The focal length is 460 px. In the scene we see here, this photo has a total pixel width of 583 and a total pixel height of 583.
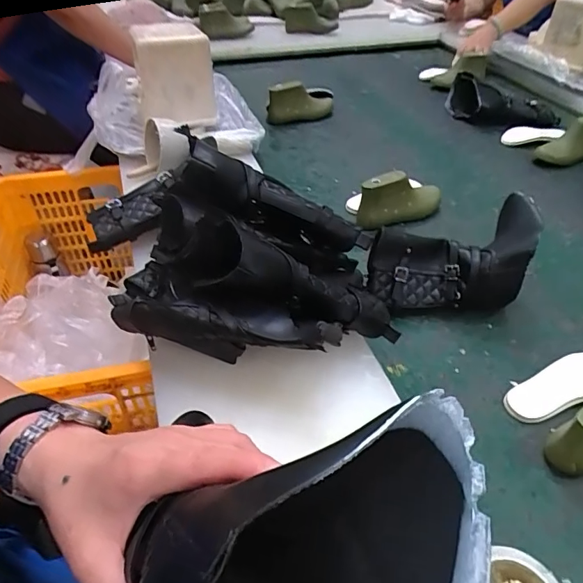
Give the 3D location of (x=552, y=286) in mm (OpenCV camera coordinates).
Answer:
(394, -7, 699)

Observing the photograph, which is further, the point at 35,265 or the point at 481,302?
the point at 35,265

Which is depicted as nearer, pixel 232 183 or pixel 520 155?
pixel 232 183

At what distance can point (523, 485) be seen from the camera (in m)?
0.474

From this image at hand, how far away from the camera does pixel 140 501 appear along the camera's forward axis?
21.7cm

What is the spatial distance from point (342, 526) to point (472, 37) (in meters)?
1.582

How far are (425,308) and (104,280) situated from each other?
833mm

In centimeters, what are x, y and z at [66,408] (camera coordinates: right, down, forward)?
(-13.5, 7.0, 27.9)

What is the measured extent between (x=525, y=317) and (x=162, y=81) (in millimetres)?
752

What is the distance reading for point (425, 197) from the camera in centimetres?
81.9

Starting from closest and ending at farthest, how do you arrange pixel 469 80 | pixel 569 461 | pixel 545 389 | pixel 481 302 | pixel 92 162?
pixel 569 461
pixel 545 389
pixel 481 302
pixel 92 162
pixel 469 80

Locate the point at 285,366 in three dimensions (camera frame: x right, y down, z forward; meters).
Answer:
(-0.007, 0.085, 0.527)

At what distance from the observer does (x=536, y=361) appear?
59.2cm

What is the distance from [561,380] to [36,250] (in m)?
1.036

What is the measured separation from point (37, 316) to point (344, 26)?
1.238 m

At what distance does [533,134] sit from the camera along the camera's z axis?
107.4cm

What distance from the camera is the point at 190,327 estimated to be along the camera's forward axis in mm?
461

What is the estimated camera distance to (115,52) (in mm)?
973

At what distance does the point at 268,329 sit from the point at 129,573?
25.5cm

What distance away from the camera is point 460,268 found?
24.54 inches

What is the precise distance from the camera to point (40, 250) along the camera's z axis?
1.039 metres

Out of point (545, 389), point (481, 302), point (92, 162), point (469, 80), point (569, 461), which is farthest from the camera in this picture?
point (469, 80)

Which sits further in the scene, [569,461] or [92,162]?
[92,162]
